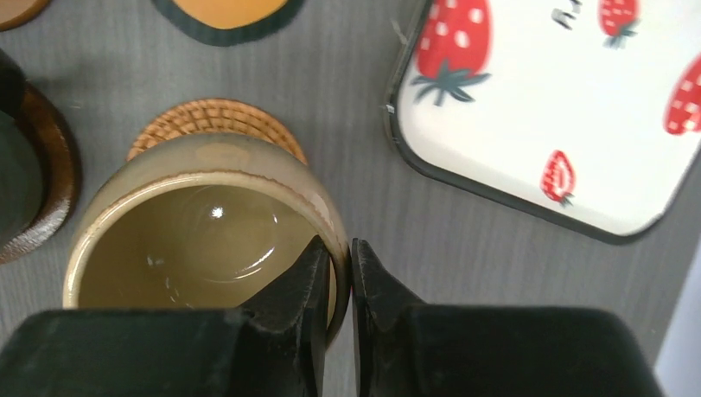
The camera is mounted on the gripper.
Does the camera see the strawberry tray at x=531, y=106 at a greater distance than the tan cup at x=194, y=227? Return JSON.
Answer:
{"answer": true}
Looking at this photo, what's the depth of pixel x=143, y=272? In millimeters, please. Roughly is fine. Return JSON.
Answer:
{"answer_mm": 141}
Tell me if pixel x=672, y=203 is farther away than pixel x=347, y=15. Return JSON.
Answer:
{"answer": true}
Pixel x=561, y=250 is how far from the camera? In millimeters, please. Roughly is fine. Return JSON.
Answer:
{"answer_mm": 313}
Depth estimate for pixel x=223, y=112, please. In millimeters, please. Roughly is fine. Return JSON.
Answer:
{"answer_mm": 208}
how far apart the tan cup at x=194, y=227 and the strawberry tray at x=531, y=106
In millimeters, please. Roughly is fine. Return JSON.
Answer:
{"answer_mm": 232}
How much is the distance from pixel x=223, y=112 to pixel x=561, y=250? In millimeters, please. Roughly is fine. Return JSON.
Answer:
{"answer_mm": 285}
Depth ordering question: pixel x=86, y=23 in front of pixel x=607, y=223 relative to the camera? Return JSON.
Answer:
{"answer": true}
